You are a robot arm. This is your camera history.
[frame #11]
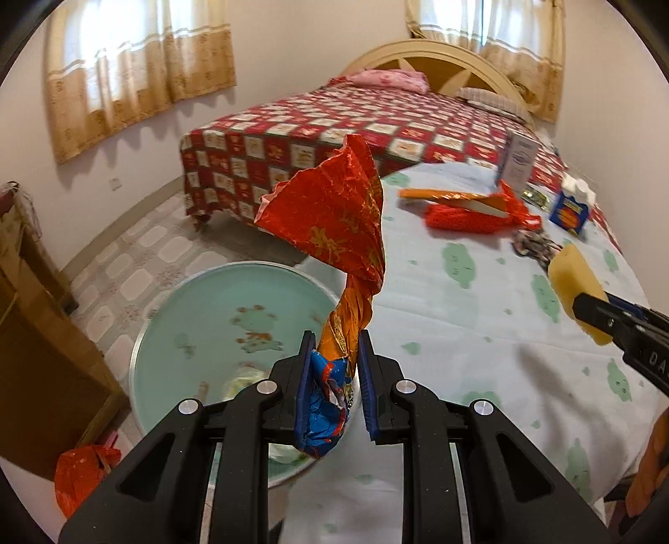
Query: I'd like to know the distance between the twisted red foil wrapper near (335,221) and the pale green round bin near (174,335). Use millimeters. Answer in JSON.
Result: {"estimate_mm": 253}
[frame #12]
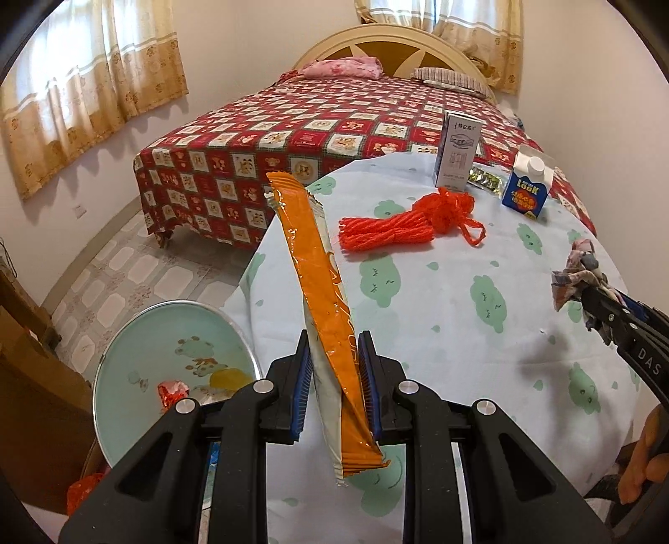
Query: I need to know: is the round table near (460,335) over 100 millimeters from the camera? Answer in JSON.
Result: {"estimate": true}
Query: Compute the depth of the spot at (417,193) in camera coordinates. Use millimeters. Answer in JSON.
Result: {"estimate_mm": 371}
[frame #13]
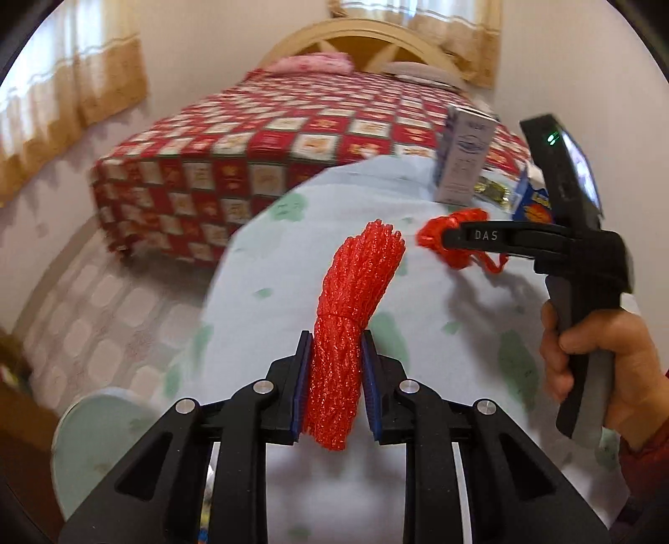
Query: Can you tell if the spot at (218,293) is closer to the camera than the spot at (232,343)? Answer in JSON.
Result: {"estimate": false}
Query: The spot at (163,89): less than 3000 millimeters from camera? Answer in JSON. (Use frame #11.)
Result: {"estimate": true}
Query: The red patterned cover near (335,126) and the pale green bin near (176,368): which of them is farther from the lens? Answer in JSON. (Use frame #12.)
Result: {"estimate": "red patterned cover"}
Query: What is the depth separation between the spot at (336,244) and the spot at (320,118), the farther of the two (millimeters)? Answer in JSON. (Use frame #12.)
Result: {"estimate_mm": 363}
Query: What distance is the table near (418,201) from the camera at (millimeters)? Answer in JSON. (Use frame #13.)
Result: {"estimate_mm": 309}
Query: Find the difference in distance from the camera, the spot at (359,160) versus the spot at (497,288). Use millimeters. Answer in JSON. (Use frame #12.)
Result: {"estimate_mm": 182}
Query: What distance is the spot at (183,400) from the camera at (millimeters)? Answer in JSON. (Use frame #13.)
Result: {"estimate_mm": 64}
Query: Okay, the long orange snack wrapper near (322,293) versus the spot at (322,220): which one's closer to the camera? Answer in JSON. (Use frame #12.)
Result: {"estimate": "long orange snack wrapper near (322,293)"}
